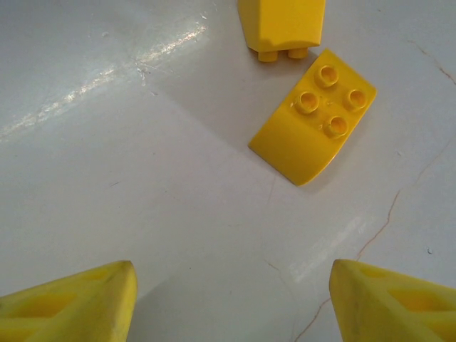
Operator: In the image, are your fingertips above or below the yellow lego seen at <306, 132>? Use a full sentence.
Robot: The fingertips appear below the yellow lego seen at <306, 132> in the image.
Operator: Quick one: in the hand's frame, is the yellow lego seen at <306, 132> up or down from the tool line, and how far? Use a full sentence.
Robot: In the wrist view, the vertical jog that puts the tool tip in line with the yellow lego seen at <306, 132> is 3.6 cm up.
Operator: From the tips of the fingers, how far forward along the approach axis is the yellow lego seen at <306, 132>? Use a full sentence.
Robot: Counting only the direction the gripper points, the yellow lego seen at <306, 132> is ahead of the jaw tips by 4.3 cm.
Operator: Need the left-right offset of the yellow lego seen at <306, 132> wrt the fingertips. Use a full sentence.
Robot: The left/right gap between the gripper fingers and the yellow lego seen at <306, 132> measures 3.1 cm right.
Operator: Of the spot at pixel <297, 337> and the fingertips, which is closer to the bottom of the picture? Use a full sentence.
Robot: The spot at pixel <297, 337> is closer to the bottom edge than the fingertips.
